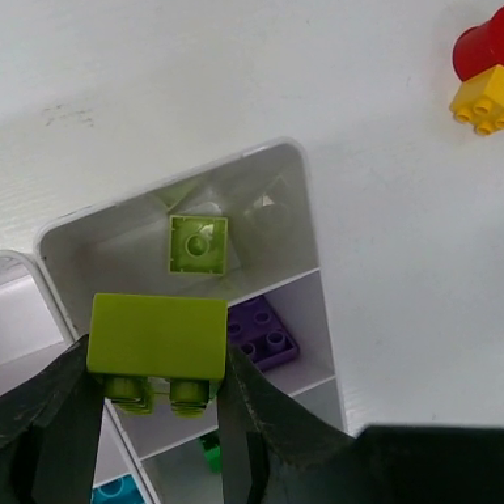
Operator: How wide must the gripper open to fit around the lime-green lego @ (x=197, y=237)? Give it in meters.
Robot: Around 0.032 meters.
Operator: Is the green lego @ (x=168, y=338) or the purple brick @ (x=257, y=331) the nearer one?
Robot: The green lego.
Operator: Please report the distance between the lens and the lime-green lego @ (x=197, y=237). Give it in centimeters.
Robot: Around 28.3 centimeters.
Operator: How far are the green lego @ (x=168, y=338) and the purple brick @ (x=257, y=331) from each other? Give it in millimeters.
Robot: Around 152 millimeters.
